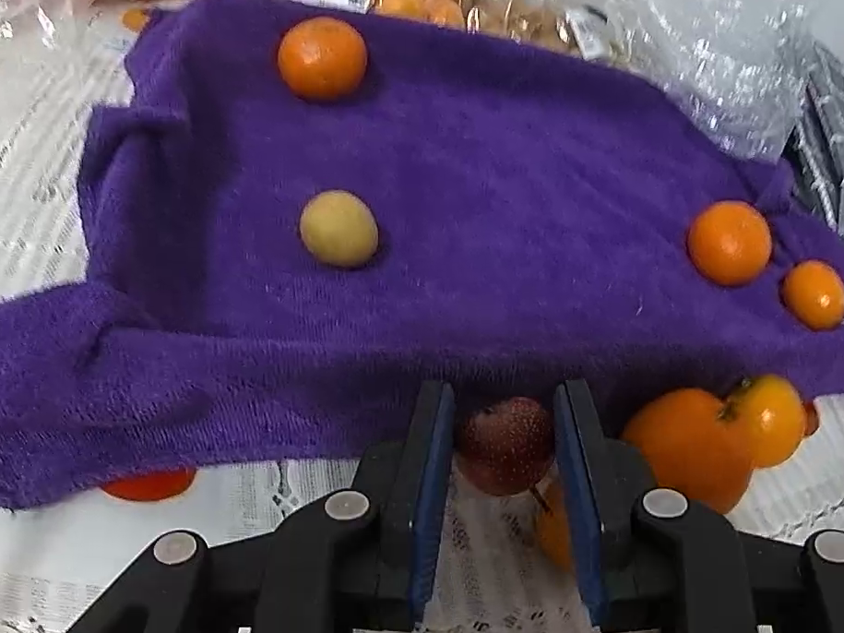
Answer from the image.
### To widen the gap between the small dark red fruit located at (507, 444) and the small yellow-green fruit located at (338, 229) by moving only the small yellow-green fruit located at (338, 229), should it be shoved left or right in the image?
Left.

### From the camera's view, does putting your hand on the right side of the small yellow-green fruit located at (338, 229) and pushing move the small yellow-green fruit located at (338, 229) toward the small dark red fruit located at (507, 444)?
No.

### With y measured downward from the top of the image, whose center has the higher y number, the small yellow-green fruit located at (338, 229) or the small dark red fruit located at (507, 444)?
The small dark red fruit.

